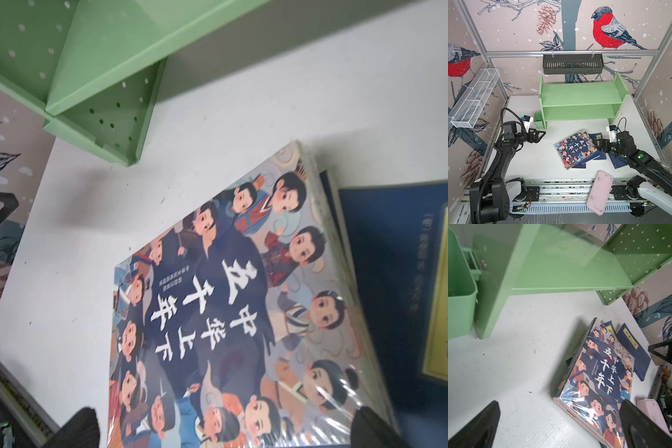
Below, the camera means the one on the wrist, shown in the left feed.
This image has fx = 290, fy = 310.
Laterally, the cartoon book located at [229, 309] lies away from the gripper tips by 0.5 cm right.
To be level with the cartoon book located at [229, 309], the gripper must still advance 10.6 cm.
